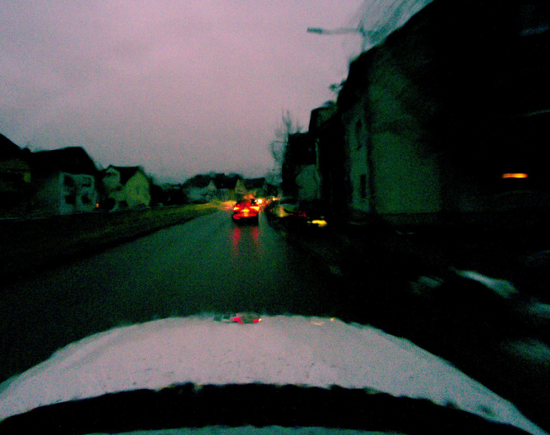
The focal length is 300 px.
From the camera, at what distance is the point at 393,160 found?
13.3 m

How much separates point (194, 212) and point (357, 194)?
17427 millimetres

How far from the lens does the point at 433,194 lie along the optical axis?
1331 centimetres

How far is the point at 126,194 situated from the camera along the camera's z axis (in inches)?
2140

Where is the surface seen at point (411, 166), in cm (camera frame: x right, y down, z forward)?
(548, -207, 1327)

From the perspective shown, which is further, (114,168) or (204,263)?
(114,168)

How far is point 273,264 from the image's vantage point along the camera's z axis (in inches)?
291

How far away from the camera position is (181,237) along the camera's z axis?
12.4m

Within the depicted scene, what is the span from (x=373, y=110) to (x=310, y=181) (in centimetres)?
3368

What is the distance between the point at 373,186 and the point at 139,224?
11.4 metres

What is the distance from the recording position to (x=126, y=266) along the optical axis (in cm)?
685

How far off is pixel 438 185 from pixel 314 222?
5200 mm

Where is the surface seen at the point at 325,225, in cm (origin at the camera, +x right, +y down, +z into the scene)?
(199, 32, 1300)

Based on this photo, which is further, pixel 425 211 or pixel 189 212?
pixel 189 212

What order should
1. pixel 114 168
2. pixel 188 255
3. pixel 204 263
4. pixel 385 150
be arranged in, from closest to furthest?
pixel 204 263 → pixel 188 255 → pixel 385 150 → pixel 114 168

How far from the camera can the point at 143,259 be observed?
757 centimetres

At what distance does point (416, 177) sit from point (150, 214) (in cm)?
1397

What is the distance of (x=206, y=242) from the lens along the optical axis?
36.1 feet

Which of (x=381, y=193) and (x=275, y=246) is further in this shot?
(x=381, y=193)

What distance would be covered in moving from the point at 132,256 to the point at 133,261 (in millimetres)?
871

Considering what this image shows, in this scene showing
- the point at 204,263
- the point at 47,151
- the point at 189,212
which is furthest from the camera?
the point at 47,151

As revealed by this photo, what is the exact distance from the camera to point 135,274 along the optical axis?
6.10 m

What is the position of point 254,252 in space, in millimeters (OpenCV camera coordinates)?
(-636, 1018, 9012)
